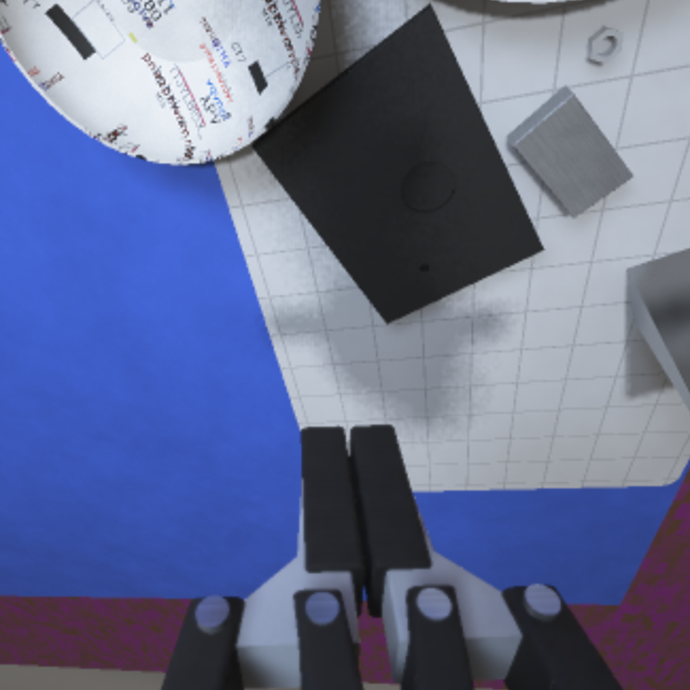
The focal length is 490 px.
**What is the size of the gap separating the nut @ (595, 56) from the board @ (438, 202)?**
roughly 2 inches

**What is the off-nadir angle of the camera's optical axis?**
roughly 41 degrees

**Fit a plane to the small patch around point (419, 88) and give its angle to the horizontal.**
roughly 0 degrees

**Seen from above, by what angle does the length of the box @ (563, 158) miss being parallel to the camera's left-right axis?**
roughly 44 degrees

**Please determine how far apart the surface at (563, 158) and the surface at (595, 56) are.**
roughly 2 inches

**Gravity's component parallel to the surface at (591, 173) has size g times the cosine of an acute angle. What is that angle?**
roughly 90 degrees

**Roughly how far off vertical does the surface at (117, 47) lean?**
roughly 66 degrees

